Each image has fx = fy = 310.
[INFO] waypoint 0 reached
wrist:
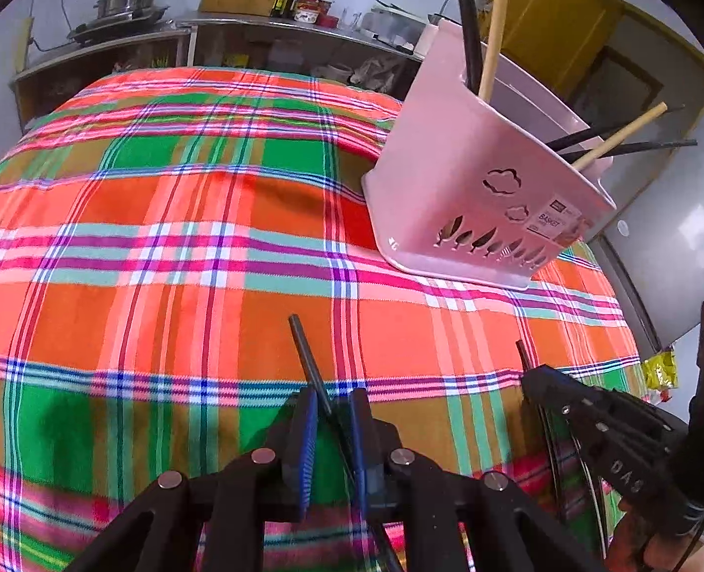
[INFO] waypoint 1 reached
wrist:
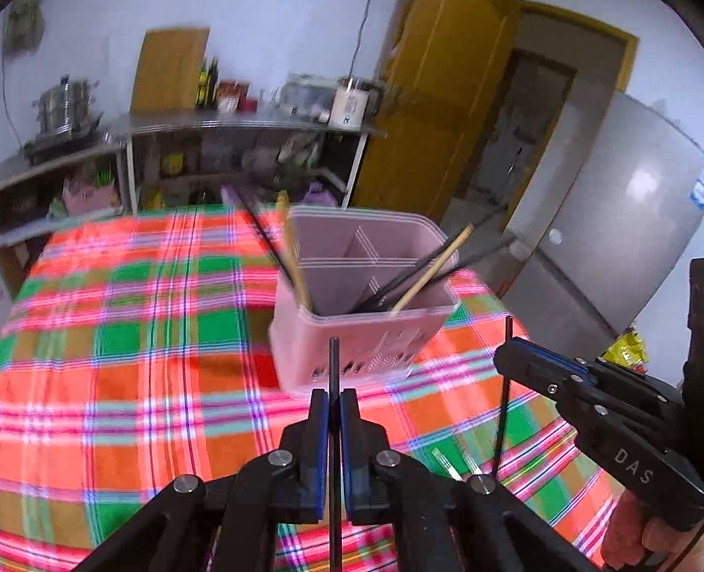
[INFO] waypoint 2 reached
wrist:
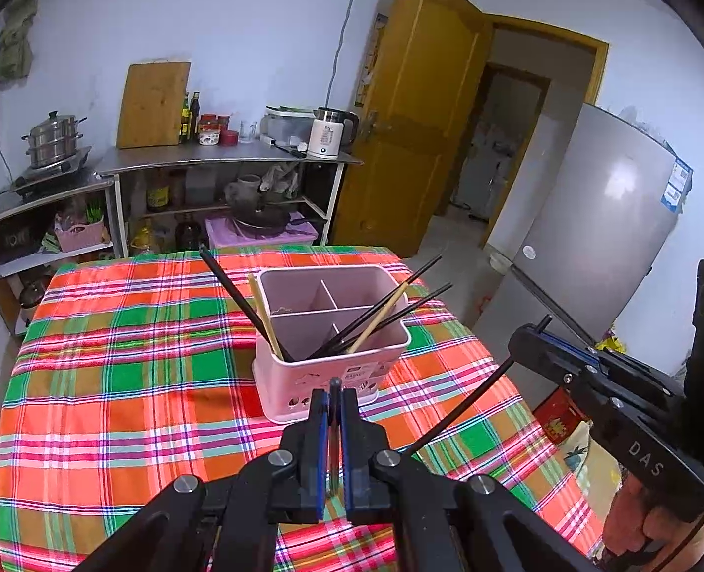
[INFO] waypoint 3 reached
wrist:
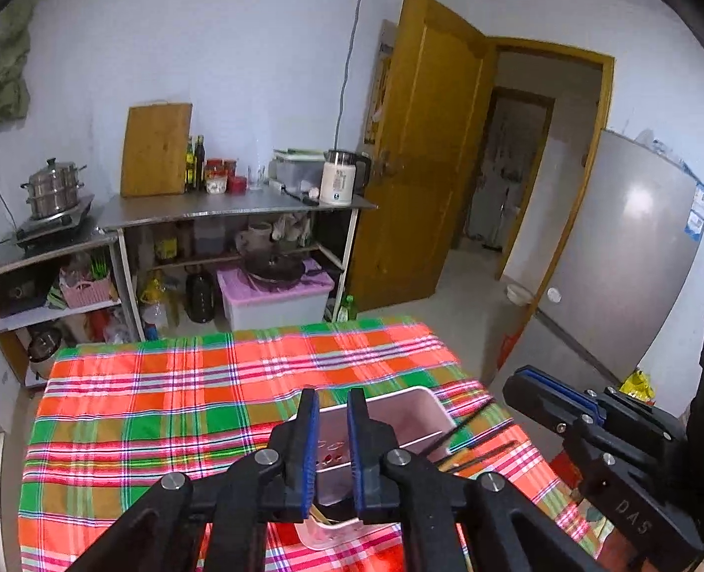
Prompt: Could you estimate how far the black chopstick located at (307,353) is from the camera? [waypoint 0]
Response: 0.130 m

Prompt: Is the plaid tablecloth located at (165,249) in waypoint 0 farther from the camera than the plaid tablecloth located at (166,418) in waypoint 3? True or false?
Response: False

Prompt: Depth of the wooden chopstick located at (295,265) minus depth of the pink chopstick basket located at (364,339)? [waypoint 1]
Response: -0.055 m

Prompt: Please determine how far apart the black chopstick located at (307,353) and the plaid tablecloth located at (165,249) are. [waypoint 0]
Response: 0.089 m

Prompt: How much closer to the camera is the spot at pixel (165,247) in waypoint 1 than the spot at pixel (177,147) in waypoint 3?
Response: 0.740 m

